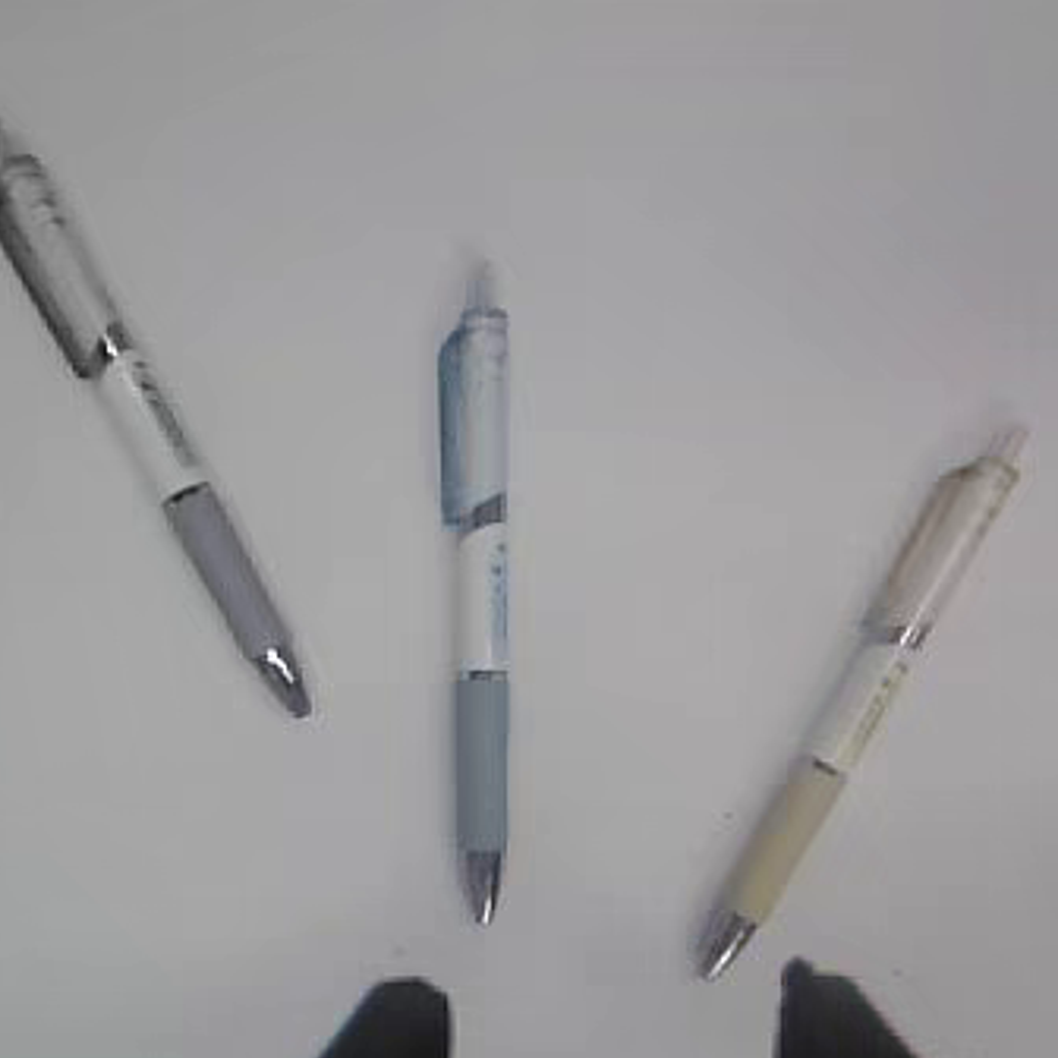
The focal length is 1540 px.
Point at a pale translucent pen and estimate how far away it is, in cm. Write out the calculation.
Pixel: (968, 499)
Edges: (703, 968), (1002, 436)
Apparent size = √((1002 − 703)² + (968 − 436)²) = 610 px
Real size ≈ 14.4 cm
Distance from the camera = focal length × real size / apparent size = 1540 × 14.4 / 610 = 36.4 cm
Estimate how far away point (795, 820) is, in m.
0.350
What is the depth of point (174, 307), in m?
0.353
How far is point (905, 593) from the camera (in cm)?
35.7
